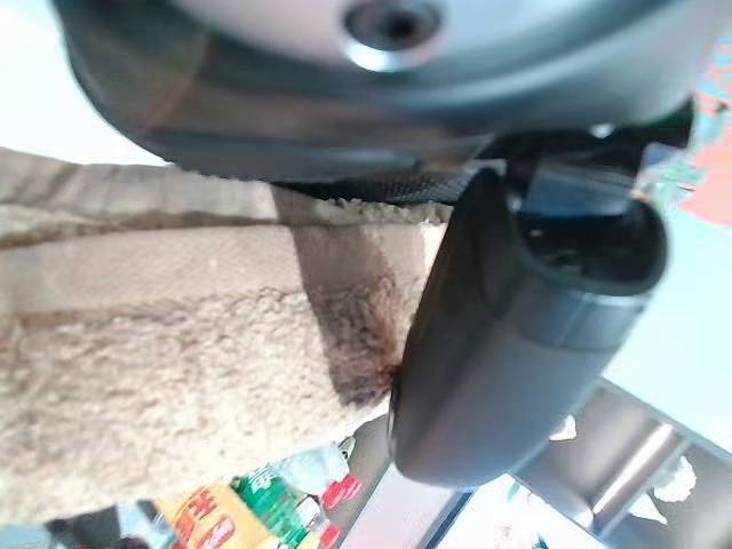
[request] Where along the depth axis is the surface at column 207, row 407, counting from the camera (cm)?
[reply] 7.8 centimeters
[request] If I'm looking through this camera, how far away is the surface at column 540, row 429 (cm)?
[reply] 6.9 centimeters
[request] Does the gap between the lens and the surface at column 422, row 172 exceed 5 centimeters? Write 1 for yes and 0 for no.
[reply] 1
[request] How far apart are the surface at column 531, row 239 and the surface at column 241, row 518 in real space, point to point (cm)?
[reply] 48.0 centimeters
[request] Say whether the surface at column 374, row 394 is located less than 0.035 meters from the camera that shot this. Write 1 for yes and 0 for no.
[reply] 0
